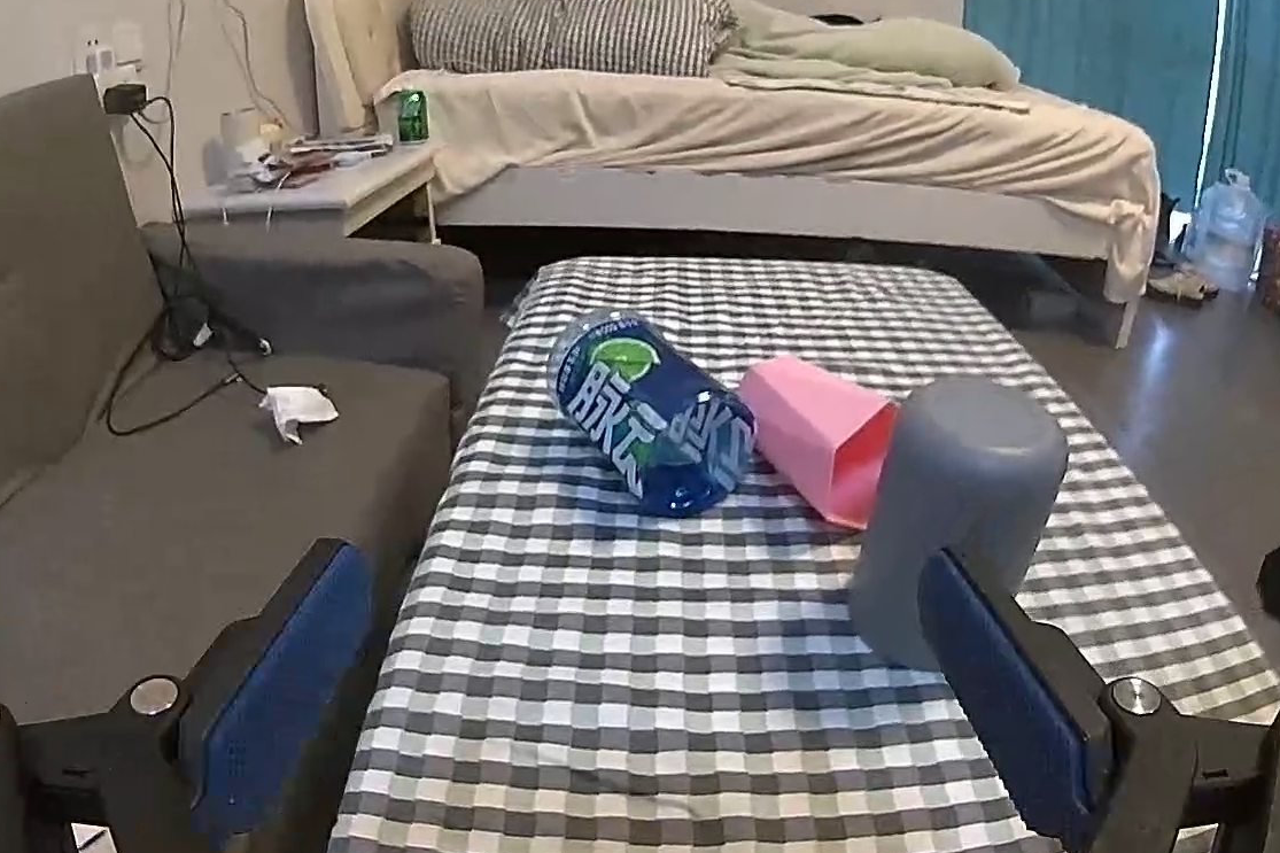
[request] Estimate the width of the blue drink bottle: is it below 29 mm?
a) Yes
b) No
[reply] b
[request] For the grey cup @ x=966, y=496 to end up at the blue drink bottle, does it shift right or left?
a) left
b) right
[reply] a
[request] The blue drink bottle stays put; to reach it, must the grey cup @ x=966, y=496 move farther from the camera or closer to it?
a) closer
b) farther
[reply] b
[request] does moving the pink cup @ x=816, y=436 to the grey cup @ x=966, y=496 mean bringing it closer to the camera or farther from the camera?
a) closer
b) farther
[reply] a
